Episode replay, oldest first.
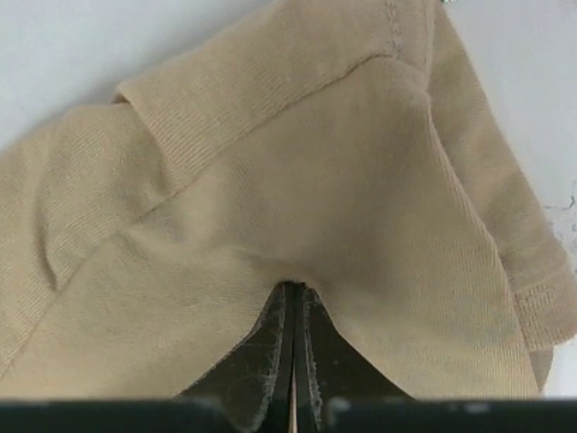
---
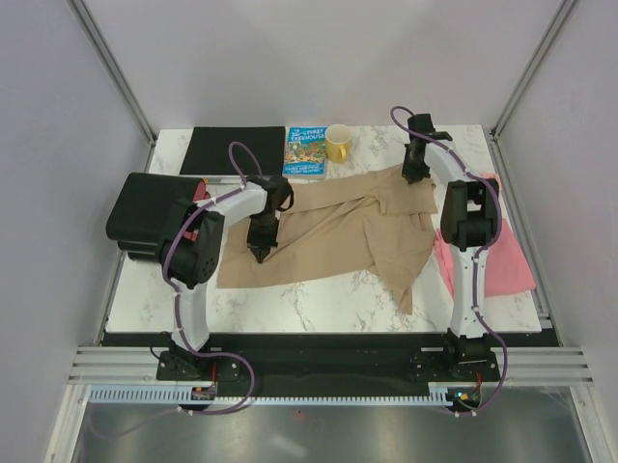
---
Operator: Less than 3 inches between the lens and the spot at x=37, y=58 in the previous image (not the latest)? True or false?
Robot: false
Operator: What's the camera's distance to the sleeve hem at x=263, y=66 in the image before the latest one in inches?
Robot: Approximately 5.0 inches.
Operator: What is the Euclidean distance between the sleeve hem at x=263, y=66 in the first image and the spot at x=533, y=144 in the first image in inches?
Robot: Estimated: 2.8 inches.
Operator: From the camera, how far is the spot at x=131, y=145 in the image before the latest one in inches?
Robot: About 5.2 inches.
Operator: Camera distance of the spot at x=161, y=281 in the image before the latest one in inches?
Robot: Its depth is about 5.7 inches.
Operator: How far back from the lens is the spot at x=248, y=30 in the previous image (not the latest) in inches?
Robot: 4.9 inches.
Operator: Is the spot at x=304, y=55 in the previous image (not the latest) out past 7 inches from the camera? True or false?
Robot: false
